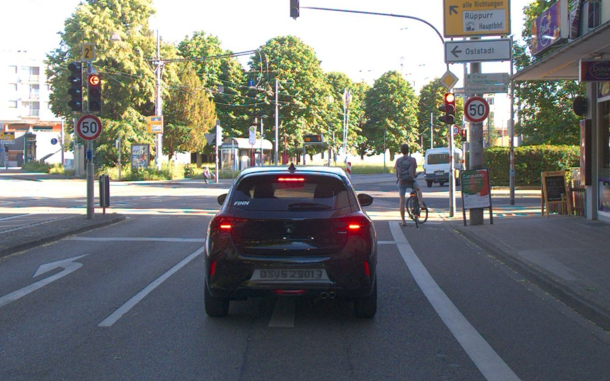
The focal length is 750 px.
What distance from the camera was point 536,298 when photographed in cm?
844

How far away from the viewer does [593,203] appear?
55.0 feet

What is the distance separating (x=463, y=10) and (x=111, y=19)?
45453mm

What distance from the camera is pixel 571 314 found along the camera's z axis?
758 cm

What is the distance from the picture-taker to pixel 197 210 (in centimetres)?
2237

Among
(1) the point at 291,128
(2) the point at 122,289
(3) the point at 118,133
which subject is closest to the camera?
(2) the point at 122,289

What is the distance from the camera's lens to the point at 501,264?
1106 centimetres

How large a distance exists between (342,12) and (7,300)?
47.6 feet

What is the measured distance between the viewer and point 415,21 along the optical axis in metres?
17.6

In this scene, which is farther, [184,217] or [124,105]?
[124,105]

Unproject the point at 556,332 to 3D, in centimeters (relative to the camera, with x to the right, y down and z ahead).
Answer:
(228, 123, 683)

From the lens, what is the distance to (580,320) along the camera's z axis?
7.34m

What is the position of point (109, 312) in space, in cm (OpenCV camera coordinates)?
(-196, 116, 760)

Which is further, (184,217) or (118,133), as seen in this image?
(118,133)

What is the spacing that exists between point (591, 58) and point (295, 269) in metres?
9.17

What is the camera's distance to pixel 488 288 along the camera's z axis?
29.6 feet

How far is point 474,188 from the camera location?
123ft

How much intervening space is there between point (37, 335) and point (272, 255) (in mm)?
2139

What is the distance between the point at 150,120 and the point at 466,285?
49009mm

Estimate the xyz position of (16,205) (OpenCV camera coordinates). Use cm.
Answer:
(-967, 47, 2537)

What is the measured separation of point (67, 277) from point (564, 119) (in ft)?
108

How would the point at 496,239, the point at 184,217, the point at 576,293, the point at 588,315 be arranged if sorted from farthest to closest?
the point at 184,217, the point at 496,239, the point at 576,293, the point at 588,315
